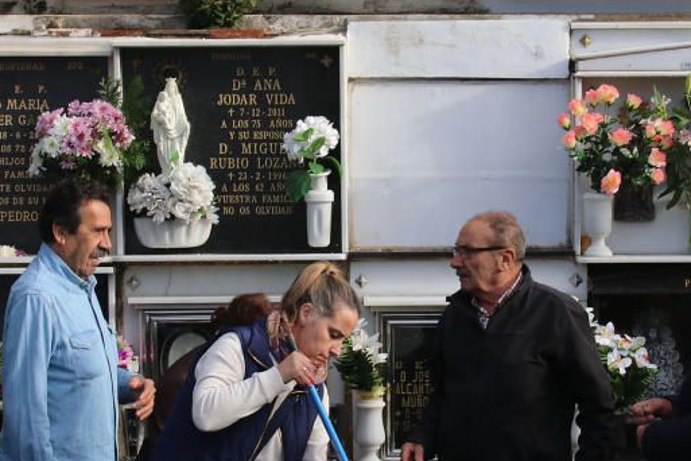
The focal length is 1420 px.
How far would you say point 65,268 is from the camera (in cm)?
473

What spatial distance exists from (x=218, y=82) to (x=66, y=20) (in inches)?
33.2

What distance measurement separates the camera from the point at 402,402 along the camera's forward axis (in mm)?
6601

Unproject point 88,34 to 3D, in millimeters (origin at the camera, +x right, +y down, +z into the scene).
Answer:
(-1225, -933, 6734)

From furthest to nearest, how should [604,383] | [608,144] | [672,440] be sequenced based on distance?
[608,144]
[604,383]
[672,440]

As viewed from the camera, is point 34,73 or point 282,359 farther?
point 34,73

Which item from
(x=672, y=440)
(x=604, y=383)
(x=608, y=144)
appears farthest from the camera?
(x=608, y=144)

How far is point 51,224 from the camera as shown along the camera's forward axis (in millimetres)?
4725

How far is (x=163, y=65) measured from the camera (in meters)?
6.65

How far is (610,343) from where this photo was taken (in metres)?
6.26

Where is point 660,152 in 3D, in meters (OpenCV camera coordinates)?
(1.39, -0.34, 6.26)

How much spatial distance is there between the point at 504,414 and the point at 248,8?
8.92 ft

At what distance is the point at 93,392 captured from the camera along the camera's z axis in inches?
184

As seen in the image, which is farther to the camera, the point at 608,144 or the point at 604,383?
the point at 608,144

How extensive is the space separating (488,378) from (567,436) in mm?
365

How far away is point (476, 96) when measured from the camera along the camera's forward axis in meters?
6.70

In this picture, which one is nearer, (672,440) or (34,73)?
(672,440)

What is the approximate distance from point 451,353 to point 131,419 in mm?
2154

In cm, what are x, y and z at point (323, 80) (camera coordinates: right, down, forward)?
(-10, -70, 663)

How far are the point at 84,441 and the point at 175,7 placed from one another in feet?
9.23

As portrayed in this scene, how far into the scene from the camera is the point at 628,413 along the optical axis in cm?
459

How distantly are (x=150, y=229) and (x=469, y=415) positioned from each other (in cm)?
220

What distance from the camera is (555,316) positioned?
192 inches
